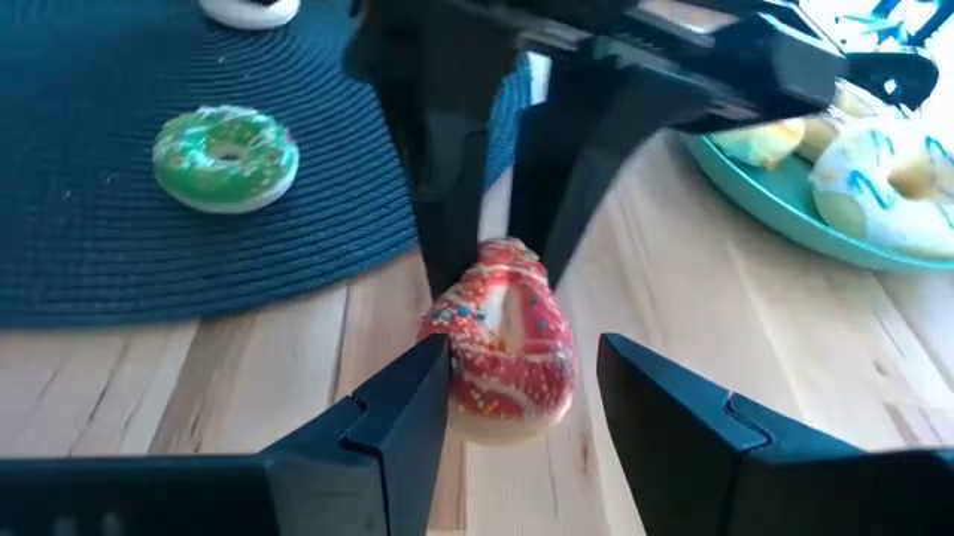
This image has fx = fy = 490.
finger alignment to the green donut seen at <224, 149> - 10.9 cm left; 3.5 cm up
jaw tips to the red sprinkled donut seen at <498, 314> forward along the approach axis - 0.7 cm
L/R offset from the fingertips to the red sprinkled donut seen at <498, 314> - 0.8 cm left
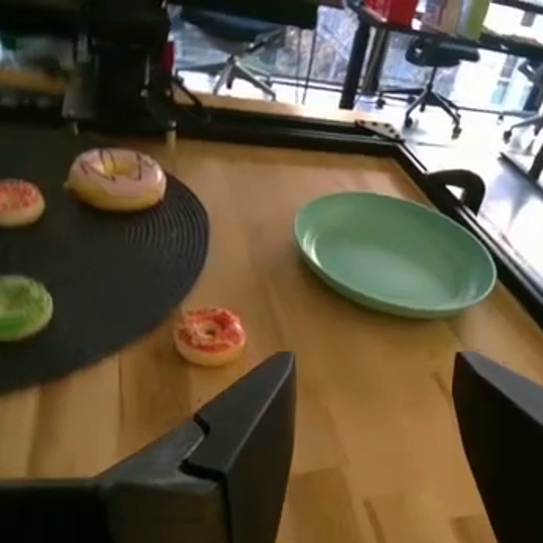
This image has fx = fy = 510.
jaw tips to the small red-pink donut seen at <209, 335> forward along the approach axis - 22.1 cm
L/R offset from the fingertips to the green donut seen at <7, 305> - 22.0 cm left
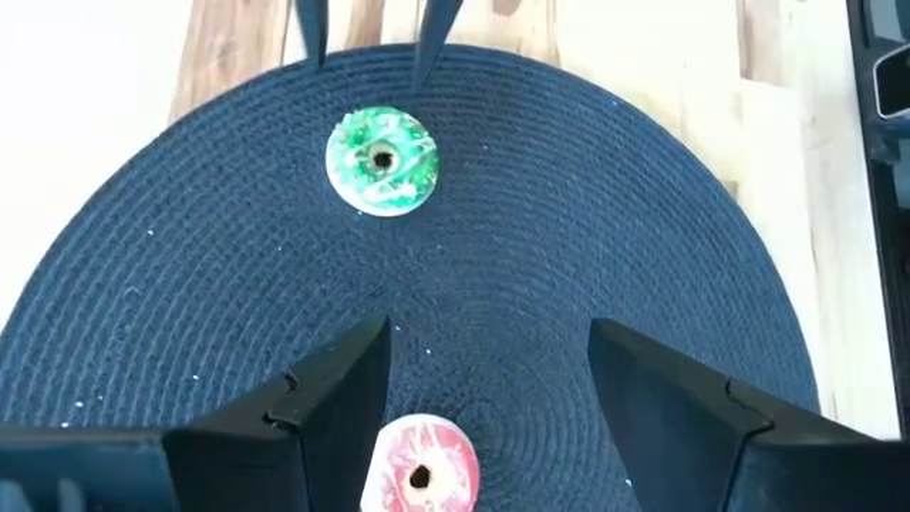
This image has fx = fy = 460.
jaw tips to the small red-pink donut seen at <424, 467> forward along the approach axis - 4.4 cm
L/R offset from the fingertips to the small red-pink donut seen at <424, 467> - 2.3 cm left
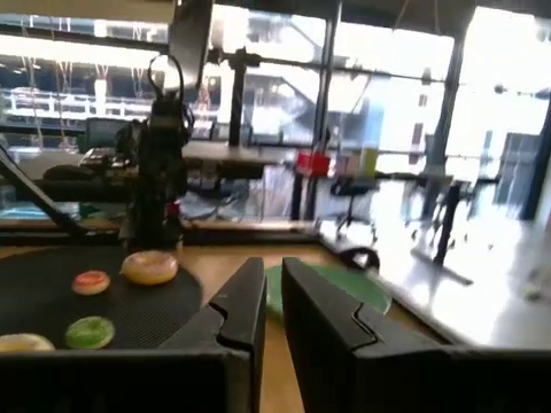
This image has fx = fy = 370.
jaw tips to the green donut seen at <90, 333> forward along the approach axis - 23.7 cm
L/R offset from the fingertips to the green donut seen at <90, 333> - 17.9 cm left
